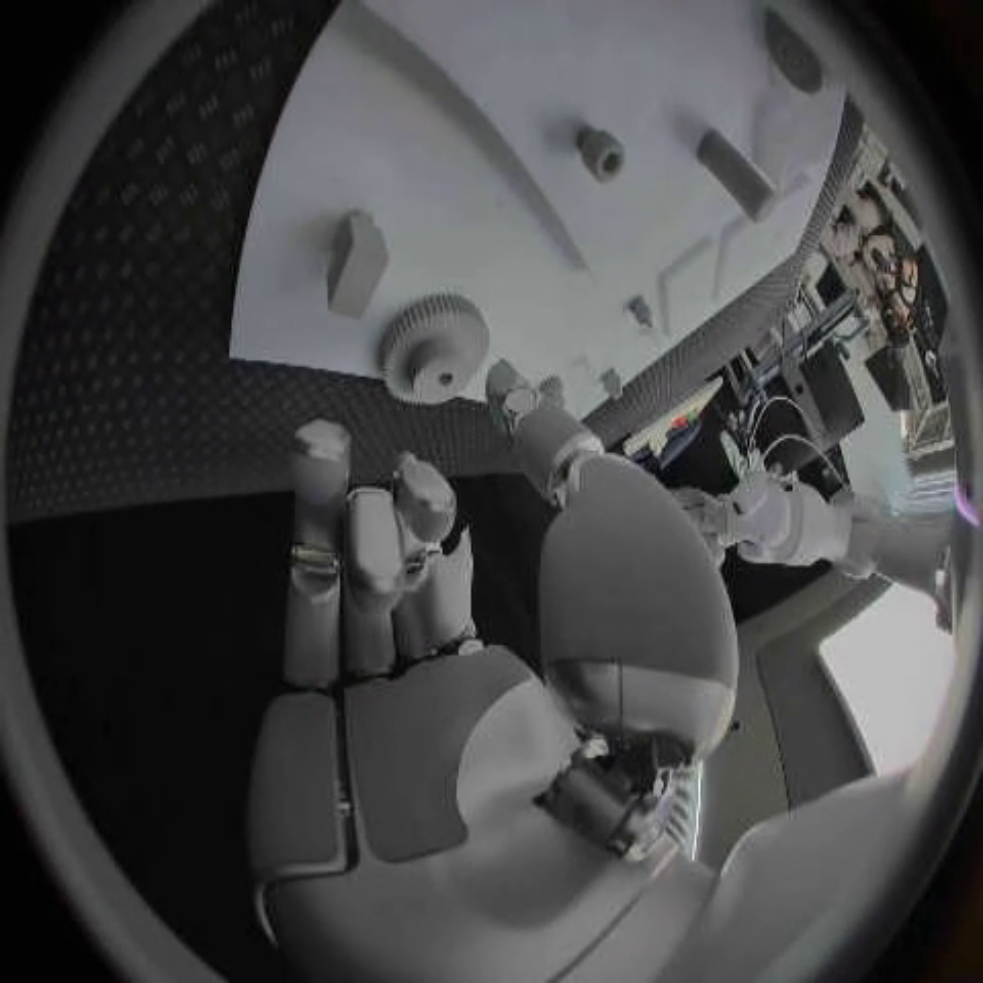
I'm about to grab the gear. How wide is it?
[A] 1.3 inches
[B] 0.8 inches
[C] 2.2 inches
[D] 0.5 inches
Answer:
[C] 2.2 inches
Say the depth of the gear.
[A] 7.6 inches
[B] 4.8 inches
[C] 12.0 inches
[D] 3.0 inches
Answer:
[B] 4.8 inches
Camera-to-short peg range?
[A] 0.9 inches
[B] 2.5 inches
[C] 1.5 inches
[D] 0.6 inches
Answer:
[B] 2.5 inches
